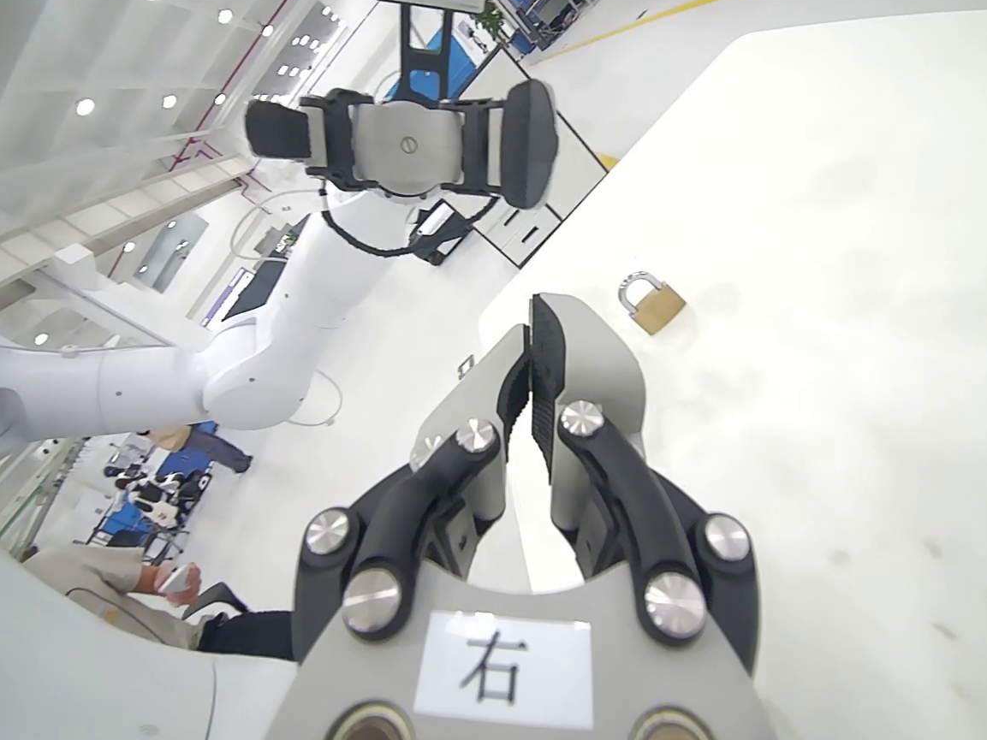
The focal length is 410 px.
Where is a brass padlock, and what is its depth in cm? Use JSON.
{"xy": [660, 306], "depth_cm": 37.2}
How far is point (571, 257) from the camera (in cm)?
59.6
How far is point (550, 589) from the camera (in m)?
0.326
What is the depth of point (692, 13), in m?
2.860
